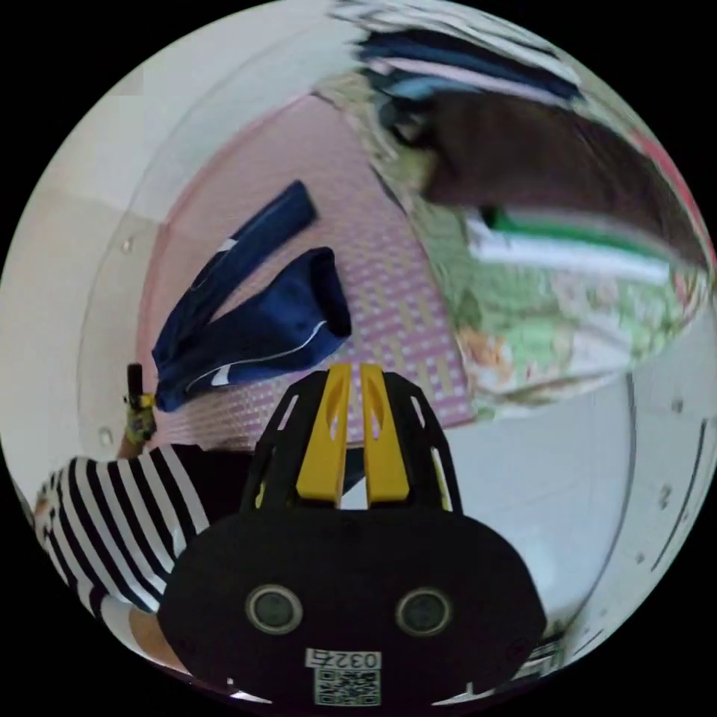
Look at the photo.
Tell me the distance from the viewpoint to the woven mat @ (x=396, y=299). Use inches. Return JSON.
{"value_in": 12.2}
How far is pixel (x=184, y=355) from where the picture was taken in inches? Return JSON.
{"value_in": 20.4}
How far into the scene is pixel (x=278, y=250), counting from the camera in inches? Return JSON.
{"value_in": 16.6}
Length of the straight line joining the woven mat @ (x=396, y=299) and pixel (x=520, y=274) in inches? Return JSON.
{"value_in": 7.1}
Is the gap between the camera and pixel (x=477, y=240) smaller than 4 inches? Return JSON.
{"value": false}
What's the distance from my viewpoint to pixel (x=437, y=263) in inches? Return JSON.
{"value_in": 10.1}
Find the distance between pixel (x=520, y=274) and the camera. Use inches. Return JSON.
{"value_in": 7.7}
